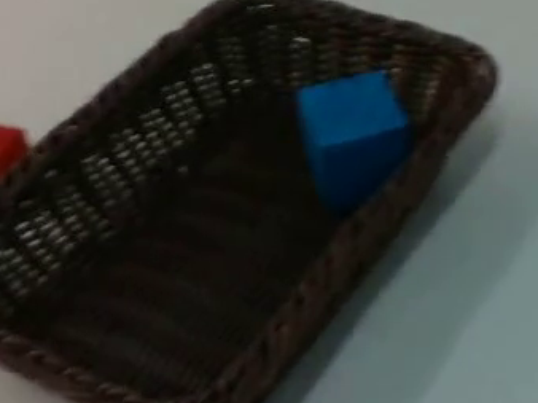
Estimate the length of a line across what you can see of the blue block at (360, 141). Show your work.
True span ≈ 5.8 cm
Edges: (307, 155), (411, 129)
Apparent span = √((411 - 307)² + (155 - 129)²) = 107 px
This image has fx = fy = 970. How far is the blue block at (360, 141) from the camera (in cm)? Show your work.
Depth = focal length · true span / apparent span = 970 · 5.8 / 107 = 52.6 cm
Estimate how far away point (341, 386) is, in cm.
48.7
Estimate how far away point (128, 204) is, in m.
0.556
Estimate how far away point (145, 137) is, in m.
0.560
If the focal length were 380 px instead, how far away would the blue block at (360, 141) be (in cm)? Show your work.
Depth = focal length · true span / apparent span = 380 · 5.8 / 107 = 20.6 cm
